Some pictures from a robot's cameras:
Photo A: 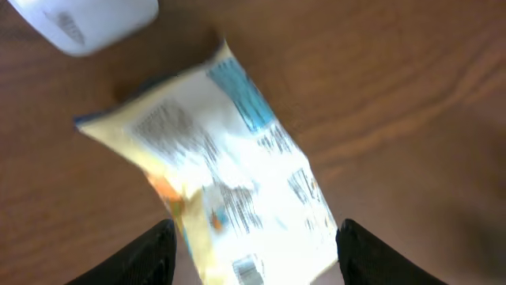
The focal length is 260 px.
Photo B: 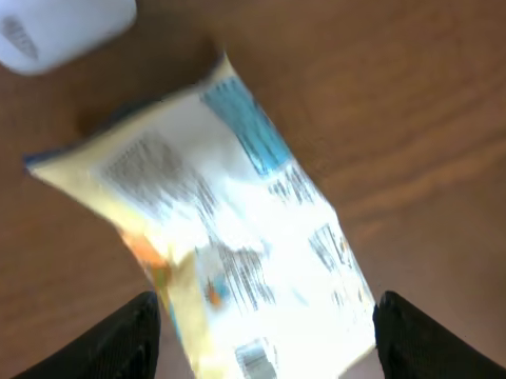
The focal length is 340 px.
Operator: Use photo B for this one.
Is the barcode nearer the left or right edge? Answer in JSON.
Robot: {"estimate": "left"}
